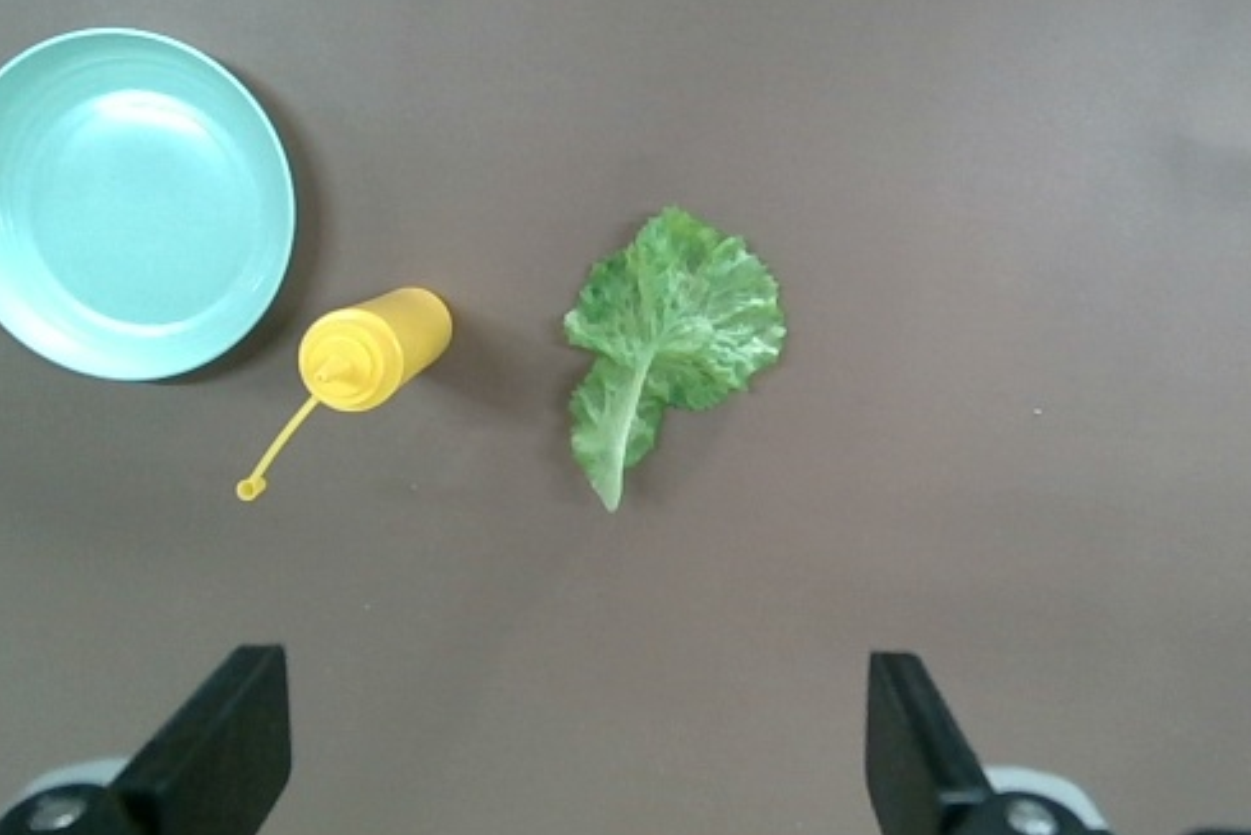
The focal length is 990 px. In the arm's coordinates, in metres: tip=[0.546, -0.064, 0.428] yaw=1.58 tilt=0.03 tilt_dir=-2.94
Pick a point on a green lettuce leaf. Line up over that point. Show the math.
Green lettuce leaf: pixel (670, 325)
Going straight down, the gripper lands at: (631, 359)
Error right in the image: about 0.022 m
Error up in the image: about 0.019 m
Image right, in the arm's axes = (cos(yaw), sin(yaw)) = (cos(1.58), sin(1.58)) = (-0.009, 1.000)
Image up, in the arm's axes = (-sin(yaw), cos(yaw)) = (-1.000, -0.009)
Move = error right * image right + error up * image up = 0.022 * (-0.009, 1.000) + 0.019 * (-1.000, -0.009) = (-0.019, 0.022) m
New position = tip + move = (0.546, -0.064) + (-0.019, 0.022) = (0.527, -0.042) m
Length of the move = sqrt((-0.019)^2 + 0.022^2) = 0.029 m
Lined up before the move (within 0.02 m)? 0.029 >= 0.02, so no
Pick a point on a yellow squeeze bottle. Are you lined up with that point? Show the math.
Yellow squeeze bottle: pixel (368, 346)
Going straight down, the gripper lands at: (631, 359)
Error right in the image: about -0.116 m
Error up in the image: about 0.024 m
Image right, in the arm's axes = (cos(yaw), sin(yaw)) = (cos(1.58), sin(1.58)) = (-0.009, 1.000)
Image up, in the arm's axes = (-sin(yaw), cos(yaw)) = (-1.000, -0.009)
Move = error right * image right + error up * image up = -0.116 * (-0.009, 1.000) + 0.024 * (-1.000, -0.009) = (-0.023, -0.116) m
New position = tip + move = (0.546, -0.064) + (-0.023, -0.116) = (0.523, -0.180) m
Length of the move = sqrt((-0.023)^2 + (-0.116)^2) = 0.118 m
Lined up (within 0.02 m)? 0.118 >= 0.02, so no
